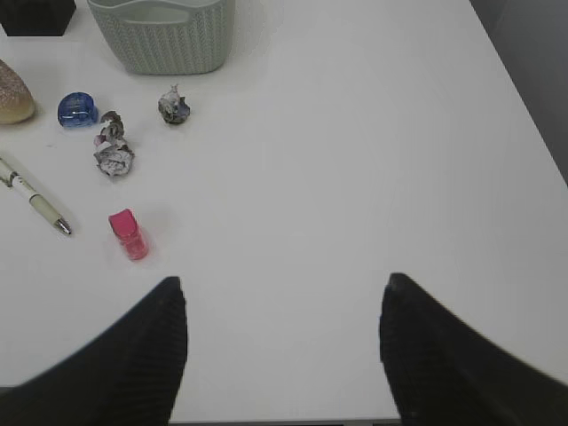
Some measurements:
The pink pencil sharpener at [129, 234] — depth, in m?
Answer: 0.346 m
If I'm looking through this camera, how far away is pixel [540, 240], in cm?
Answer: 39.2 cm
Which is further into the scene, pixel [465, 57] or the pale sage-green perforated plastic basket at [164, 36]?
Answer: pixel [465, 57]
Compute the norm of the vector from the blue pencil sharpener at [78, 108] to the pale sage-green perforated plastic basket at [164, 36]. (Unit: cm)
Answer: 11.8 cm
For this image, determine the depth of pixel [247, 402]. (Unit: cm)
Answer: 30.8 cm
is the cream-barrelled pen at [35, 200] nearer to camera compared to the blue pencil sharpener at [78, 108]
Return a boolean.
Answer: true
